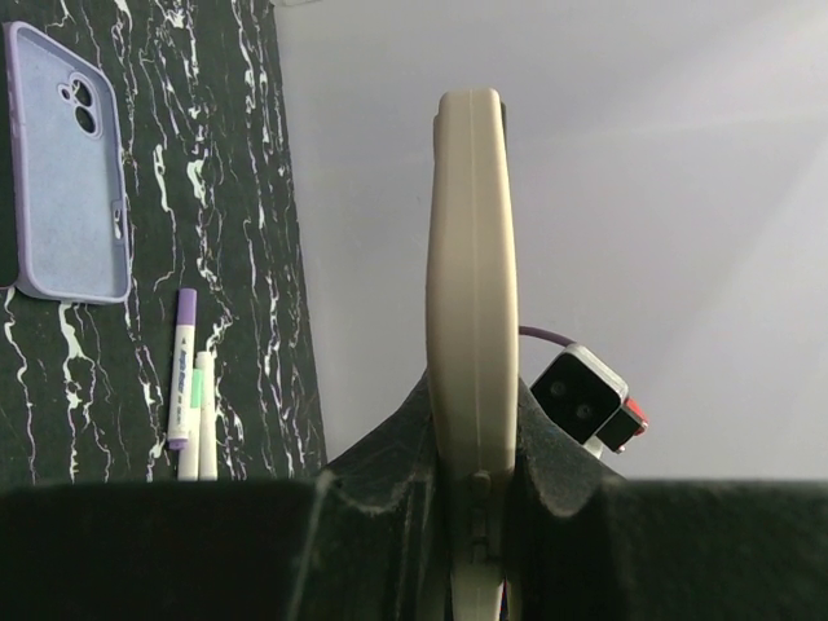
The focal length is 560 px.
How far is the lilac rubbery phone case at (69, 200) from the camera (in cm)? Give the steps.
Actual size: about 15.2 cm
Edges: (63, 47), (74, 300)
Size in the image = sqrt((74 - 63)^2 + (300 - 47)^2) = 253 px
Depth = focal length * actual size / size in the image = 560 * 15.2 / 253 = 33.6 cm
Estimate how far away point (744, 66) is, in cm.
72.6
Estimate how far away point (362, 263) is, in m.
0.753
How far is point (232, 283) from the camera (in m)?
0.517
